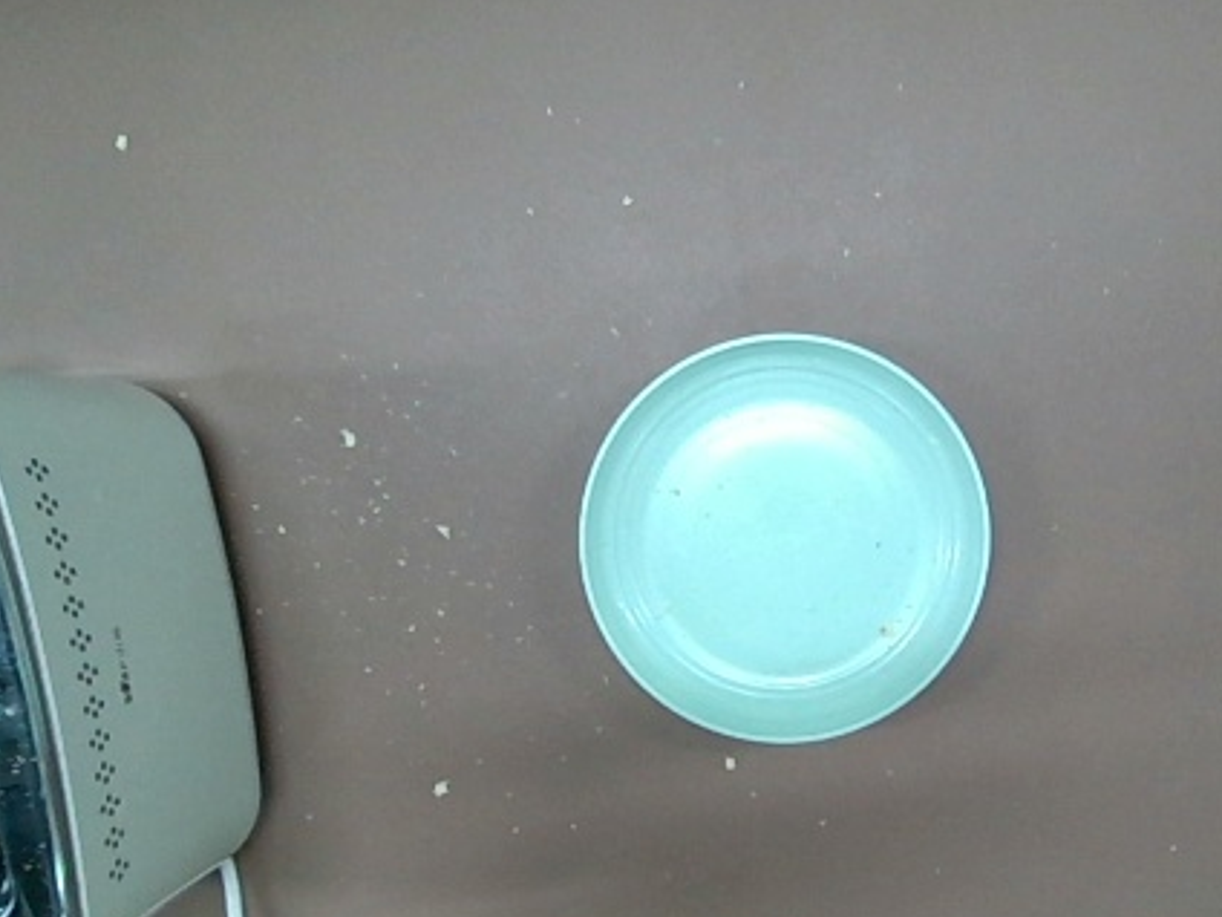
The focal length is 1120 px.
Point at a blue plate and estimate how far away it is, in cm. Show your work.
Pixel: (785, 500)
Edges: (602, 630), (965, 448)
Size in the image = sqrt((965 - 602)**2 + (630 - 448)**2) = 406 px
True size ~ 19.6 cm
Depth = focal length * true size / size in the image = 1120 * 19.6 / 406 = 54.1 cm
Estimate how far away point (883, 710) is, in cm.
55.3
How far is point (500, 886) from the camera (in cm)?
58.5
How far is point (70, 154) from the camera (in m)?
0.534
